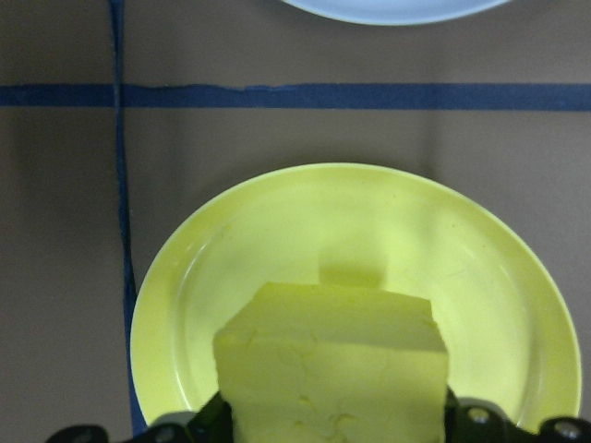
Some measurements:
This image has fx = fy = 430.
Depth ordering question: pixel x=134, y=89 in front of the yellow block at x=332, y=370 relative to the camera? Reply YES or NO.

NO.

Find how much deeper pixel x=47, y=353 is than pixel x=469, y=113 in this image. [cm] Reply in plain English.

Measured from the camera, pixel x=47, y=353 sits behind pixel x=469, y=113 by 6.1 cm.

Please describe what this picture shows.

The picture shows a yellow block between the jaws of a dark gripper above a yellow plate, on a greyish-brown surface marked with blue lines, with part of a pale plate-like object at the top edge.

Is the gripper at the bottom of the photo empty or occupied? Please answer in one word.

Occupied

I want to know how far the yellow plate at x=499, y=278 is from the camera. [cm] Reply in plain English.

The camera depth at the yellow plate at x=499, y=278 is 17.7 cm.

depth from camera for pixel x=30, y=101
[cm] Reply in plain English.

Looking through the camera, pixel x=30, y=101 is about 20.2 cm away.

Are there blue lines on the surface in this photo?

Yes, blue lines run along the surface.

